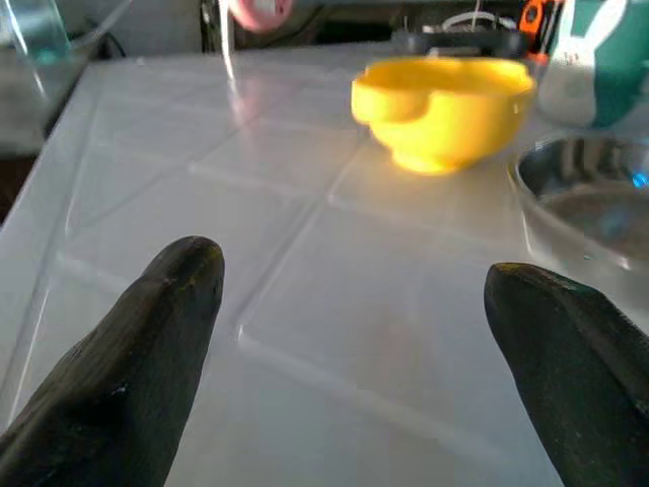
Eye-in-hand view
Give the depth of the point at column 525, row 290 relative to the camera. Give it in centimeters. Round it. 8 cm
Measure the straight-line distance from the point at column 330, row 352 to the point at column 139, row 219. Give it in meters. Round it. 0.14 m
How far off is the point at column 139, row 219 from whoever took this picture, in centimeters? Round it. 22 cm
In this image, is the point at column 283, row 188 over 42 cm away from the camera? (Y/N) N
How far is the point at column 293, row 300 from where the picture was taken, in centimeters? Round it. 16 cm
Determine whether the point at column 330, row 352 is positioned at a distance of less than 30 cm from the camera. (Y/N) Y
